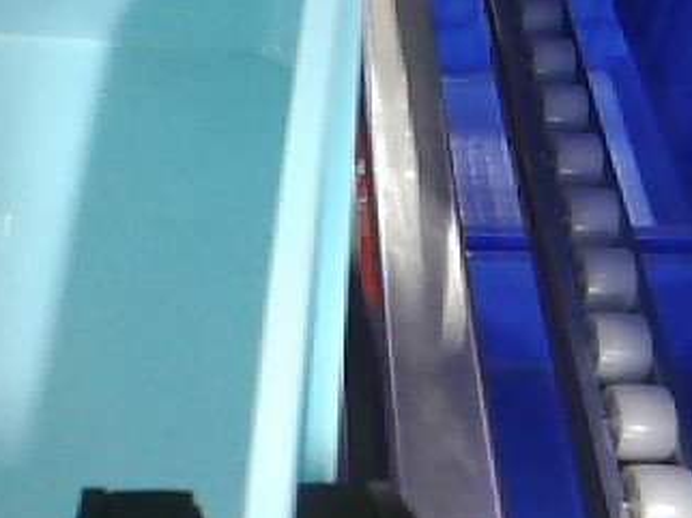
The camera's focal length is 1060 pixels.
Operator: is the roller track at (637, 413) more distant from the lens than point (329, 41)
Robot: Yes.
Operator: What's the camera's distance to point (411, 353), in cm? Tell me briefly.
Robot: From the viewpoint of this photo, point (411, 353) is 39.7 cm away.
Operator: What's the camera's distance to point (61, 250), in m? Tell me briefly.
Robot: Along the camera's viewing axis, point (61, 250) is 0.205 m out.
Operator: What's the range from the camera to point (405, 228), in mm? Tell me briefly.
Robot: Point (405, 228) sits 430 mm from the camera.
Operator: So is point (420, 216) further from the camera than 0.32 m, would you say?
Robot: Yes.
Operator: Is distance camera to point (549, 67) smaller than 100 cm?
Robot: Yes.
